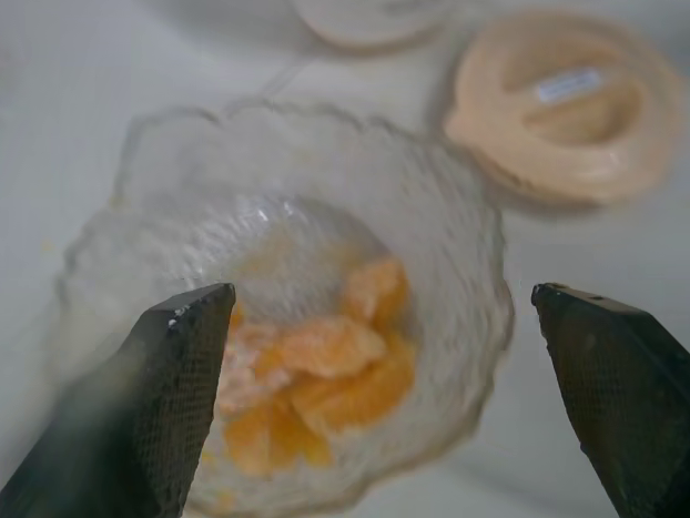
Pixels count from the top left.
How far away does the bright orange-yellow orange segments at pixel column 321, row 384 sit from the point where this was shot? Report lengths in cm. Round it.
20
How far into the scene is the spot at column 275, row 214, counting from the camera? Report lengths in cm. Round it.
25
How much farther away does the spot at column 475, row 26 sit than the spot at column 186, row 464? Report lengths in cm. Round it.
24
Which of the two, the spot at column 545, row 320 or the spot at column 296, row 297, is further from the camera?
spot at column 296, row 297
